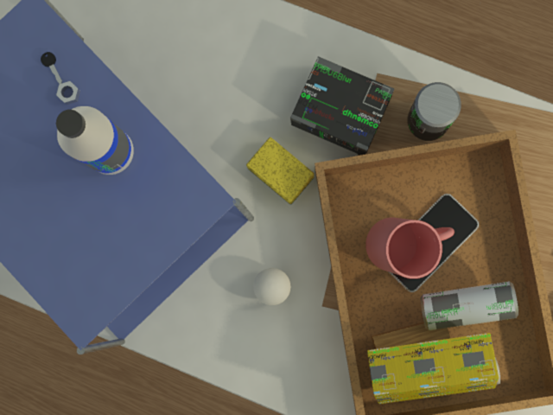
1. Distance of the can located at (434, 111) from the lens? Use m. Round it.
1.3
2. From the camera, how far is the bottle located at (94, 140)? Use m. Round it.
1.0
